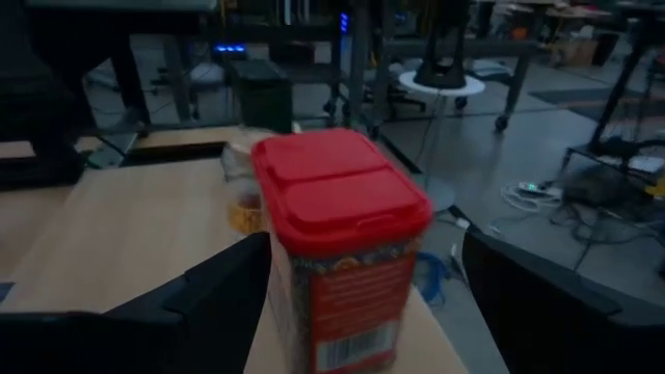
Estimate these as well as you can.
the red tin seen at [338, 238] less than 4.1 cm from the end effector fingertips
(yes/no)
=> yes
